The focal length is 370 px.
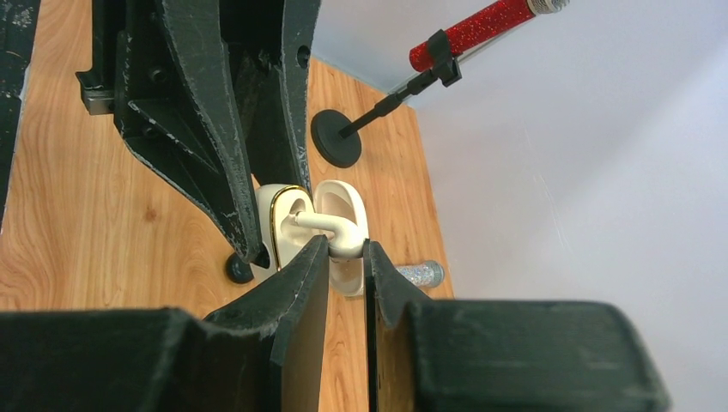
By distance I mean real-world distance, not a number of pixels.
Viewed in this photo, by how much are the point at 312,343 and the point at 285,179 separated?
3.36 inches

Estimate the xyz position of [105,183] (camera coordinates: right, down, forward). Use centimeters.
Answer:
(-26.5, -2.1, 37.9)

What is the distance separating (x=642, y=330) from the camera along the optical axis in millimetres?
554

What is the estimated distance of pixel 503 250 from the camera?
0.721m

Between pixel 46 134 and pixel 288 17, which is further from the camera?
pixel 46 134

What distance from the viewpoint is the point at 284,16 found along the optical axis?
14.1 cm

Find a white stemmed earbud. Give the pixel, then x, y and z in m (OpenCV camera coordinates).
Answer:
(330, 227), at (-0.012, 0.009, 0.145)

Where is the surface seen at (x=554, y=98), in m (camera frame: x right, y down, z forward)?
(0.366, -0.199, 0.691)

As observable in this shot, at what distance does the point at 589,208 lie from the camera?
2.055ft

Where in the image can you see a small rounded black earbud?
(239, 268)

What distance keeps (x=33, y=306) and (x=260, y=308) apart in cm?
35.3

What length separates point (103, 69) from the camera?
0.146m

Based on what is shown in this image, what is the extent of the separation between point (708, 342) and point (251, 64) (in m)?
0.676

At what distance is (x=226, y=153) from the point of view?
135 millimetres

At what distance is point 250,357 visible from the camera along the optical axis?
0.158ft

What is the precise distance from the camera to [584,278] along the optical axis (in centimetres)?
61.8

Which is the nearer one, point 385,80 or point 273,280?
point 273,280

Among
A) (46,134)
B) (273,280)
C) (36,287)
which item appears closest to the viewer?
(273,280)
